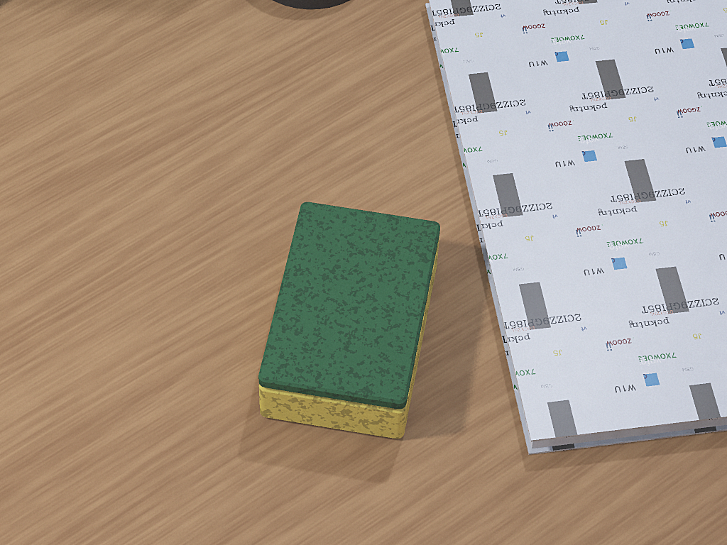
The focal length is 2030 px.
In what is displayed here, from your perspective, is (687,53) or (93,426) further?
(687,53)

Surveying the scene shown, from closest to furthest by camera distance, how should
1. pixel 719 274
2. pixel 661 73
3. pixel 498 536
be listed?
1. pixel 498 536
2. pixel 719 274
3. pixel 661 73

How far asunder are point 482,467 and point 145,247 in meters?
0.175

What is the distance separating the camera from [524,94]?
0.901m

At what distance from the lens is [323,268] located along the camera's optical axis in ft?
2.695

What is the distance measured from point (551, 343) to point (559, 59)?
0.154 m

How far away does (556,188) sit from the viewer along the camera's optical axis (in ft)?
2.856

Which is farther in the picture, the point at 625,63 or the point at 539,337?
the point at 625,63

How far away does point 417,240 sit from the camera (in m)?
0.831

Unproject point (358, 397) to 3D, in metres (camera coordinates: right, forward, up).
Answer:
(-0.002, 0.787, -0.048)

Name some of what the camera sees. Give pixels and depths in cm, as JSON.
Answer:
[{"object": "sponge", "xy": [349, 320], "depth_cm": 80.7}]

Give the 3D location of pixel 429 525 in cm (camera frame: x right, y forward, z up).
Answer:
(2.6, 78.7, -9.8)

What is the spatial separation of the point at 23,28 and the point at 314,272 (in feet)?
0.689

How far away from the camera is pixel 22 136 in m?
0.896

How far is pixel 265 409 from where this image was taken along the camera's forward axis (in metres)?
0.806

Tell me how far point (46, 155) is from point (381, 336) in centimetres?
18.7

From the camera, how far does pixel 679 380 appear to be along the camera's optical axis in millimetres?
815

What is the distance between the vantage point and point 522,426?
31.98 inches
